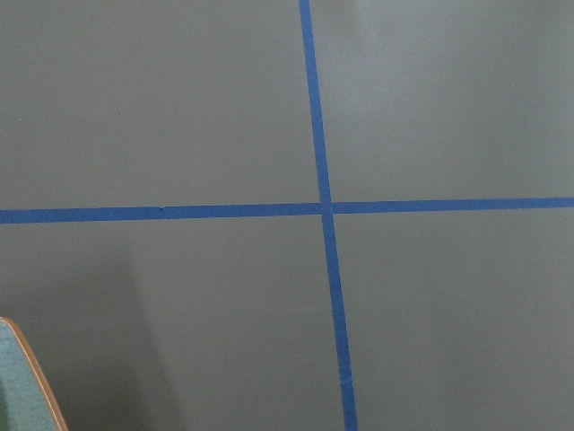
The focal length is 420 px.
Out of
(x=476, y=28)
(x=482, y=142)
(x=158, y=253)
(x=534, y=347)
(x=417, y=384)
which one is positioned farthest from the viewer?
(x=476, y=28)

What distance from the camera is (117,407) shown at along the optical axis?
0.28 metres

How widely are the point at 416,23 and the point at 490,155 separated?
0.15m

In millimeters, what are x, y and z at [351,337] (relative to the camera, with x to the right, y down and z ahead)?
(51, 95, 331)

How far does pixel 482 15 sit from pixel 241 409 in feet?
1.49

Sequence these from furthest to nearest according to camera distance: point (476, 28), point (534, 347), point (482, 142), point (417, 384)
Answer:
point (476, 28), point (482, 142), point (534, 347), point (417, 384)

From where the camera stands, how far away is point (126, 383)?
11.30 inches

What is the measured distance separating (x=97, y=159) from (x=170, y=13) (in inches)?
5.76

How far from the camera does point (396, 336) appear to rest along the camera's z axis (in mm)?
340

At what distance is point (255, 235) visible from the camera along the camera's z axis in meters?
0.33

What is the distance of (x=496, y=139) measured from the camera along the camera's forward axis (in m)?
0.41

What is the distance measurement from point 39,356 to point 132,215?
4.47 inches

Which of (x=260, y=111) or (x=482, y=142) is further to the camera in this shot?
(x=482, y=142)

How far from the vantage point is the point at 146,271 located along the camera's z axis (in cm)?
30.8

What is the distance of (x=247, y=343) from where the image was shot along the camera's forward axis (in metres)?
0.31

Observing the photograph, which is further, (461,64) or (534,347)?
(461,64)

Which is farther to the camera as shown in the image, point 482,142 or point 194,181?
point 482,142

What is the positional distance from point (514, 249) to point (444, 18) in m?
0.25

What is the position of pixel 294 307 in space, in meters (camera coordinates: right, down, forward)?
(0.006, 0.071, 0.326)

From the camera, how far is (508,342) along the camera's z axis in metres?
0.36

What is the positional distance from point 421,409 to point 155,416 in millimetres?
202

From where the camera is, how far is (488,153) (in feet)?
1.33

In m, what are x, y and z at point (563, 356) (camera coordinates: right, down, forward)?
(0.247, 0.124, 0.370)
